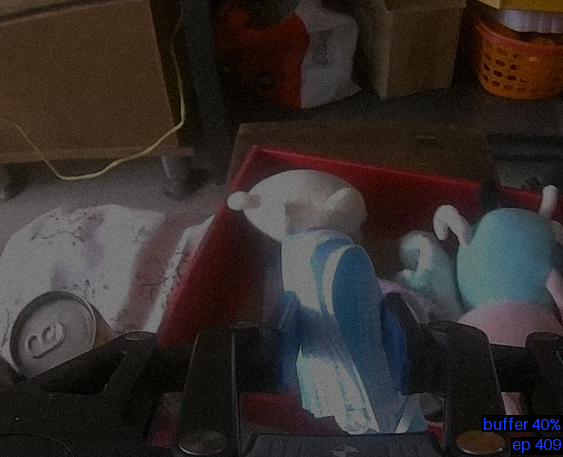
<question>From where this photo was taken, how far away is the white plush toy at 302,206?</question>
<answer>29 cm</answer>
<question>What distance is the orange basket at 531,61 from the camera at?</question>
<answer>62 cm</answer>
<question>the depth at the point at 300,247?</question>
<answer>14 cm</answer>
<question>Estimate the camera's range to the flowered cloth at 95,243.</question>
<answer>39 cm</answer>
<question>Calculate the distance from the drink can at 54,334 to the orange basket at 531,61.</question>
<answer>71 cm</answer>
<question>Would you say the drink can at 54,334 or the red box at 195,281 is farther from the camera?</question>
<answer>the red box</answer>
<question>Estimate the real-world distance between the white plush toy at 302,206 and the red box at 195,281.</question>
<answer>8 cm</answer>
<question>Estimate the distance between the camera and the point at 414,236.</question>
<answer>31 cm</answer>
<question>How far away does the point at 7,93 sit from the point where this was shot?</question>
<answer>60 cm</answer>
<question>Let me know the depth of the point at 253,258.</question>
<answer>35 cm</answer>
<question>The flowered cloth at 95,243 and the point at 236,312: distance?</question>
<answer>15 cm</answer>
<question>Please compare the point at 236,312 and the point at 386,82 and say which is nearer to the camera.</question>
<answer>the point at 236,312</answer>
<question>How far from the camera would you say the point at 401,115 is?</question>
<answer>67 cm</answer>
